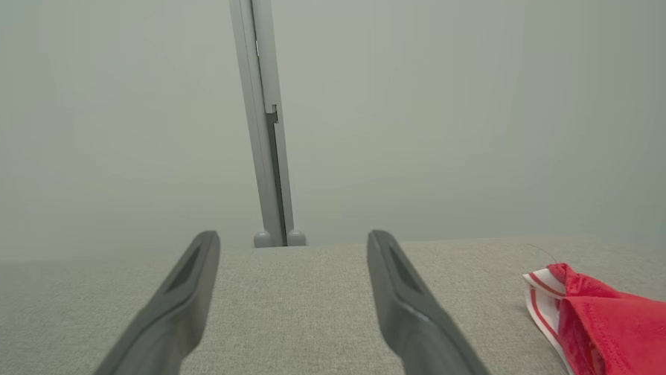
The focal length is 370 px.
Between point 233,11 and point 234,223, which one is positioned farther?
point 234,223

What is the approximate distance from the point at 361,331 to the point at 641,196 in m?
0.734

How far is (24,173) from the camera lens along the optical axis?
0.725 meters

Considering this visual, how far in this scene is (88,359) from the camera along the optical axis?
258mm

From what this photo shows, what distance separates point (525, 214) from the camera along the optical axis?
2.522 ft

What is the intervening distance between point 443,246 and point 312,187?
359 millimetres

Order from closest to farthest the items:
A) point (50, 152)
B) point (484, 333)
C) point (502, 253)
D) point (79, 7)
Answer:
1. point (484, 333)
2. point (502, 253)
3. point (79, 7)
4. point (50, 152)

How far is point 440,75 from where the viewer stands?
678 millimetres

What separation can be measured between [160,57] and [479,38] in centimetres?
56.2

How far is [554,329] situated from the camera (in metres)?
0.284

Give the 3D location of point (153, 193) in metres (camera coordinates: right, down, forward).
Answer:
(-0.386, 0.011, 0.750)

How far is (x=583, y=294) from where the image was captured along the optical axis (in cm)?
27.1

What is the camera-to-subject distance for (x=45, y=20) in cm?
62.8

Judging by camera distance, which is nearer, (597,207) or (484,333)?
(484,333)

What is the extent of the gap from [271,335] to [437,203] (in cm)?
54.9

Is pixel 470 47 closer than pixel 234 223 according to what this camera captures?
Yes

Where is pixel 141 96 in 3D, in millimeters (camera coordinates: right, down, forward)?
(-373, -178, 682)

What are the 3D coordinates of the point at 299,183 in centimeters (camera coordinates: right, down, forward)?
(-7.0, -0.8, 74.9)

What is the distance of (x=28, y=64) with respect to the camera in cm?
65.2

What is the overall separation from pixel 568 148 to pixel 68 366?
0.811 m

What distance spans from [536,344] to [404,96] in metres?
0.500

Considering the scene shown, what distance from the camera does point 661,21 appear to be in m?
0.649

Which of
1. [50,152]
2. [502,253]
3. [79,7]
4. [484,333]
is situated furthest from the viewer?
[50,152]
